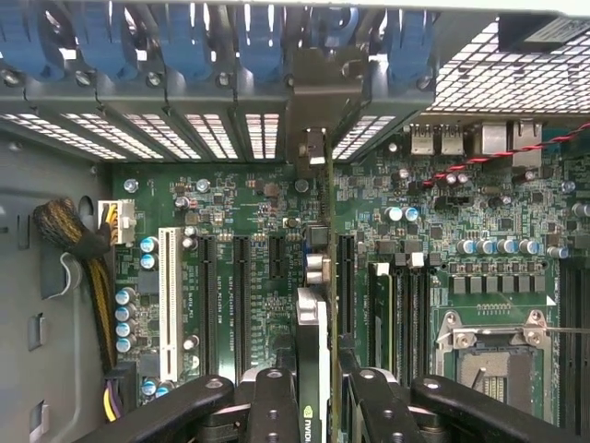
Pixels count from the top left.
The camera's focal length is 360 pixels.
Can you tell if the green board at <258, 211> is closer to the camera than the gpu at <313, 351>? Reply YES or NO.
NO.
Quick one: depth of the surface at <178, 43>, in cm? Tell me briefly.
Depth: 9.5cm.
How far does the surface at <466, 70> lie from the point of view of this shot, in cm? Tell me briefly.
I'd estimate 14.0cm.
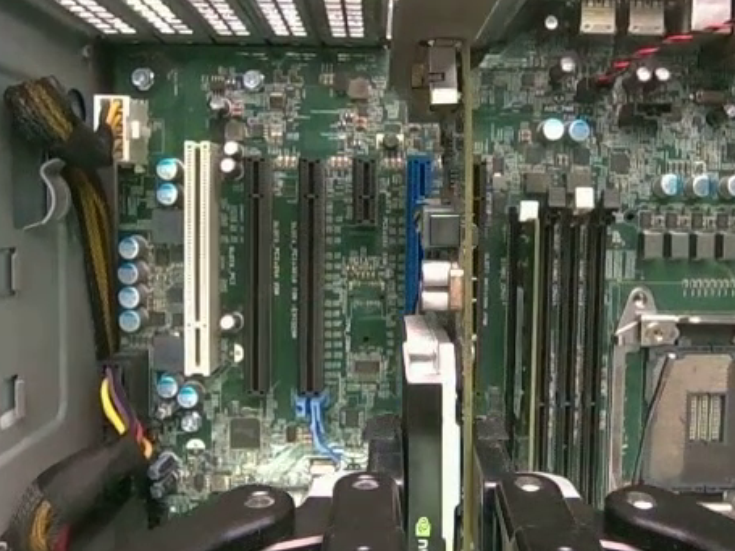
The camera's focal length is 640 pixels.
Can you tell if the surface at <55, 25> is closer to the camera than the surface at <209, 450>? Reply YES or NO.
YES.
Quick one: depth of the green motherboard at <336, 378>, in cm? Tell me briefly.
Depth: 25.1cm.
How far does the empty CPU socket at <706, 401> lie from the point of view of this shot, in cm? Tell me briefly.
I'd estimate 24.9cm.
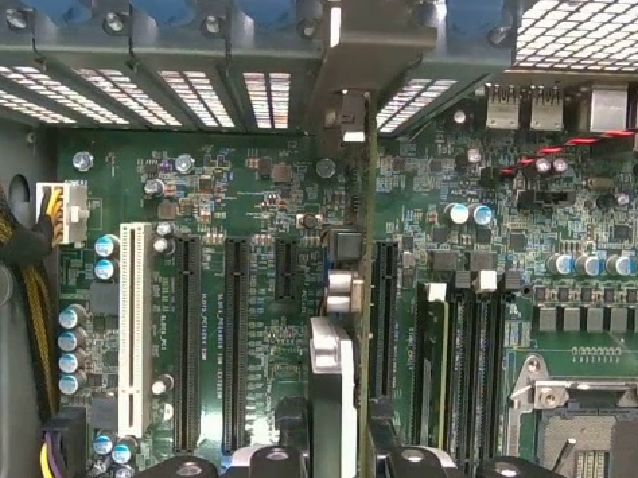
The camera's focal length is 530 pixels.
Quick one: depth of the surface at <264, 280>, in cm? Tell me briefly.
Depth: 22.3cm.
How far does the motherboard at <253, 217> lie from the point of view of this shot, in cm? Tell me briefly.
I'd estimate 22.1cm.
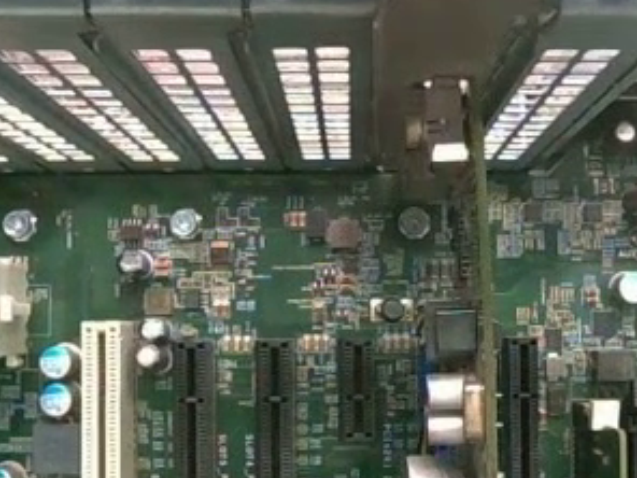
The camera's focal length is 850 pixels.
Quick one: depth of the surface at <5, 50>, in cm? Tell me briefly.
Depth: 13.0cm.
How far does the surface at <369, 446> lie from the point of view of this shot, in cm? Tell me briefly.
I'd estimate 21.5cm.
